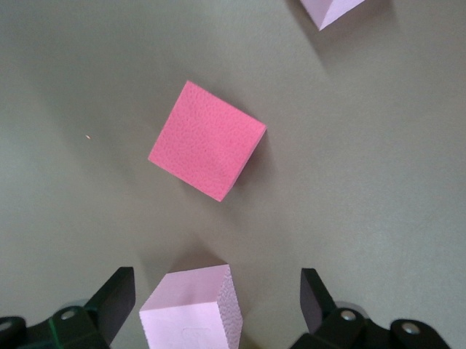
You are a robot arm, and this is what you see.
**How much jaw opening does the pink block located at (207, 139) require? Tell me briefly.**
roughly 5.9 centimetres

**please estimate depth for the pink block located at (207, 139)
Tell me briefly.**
18.5 centimetres from the camera.

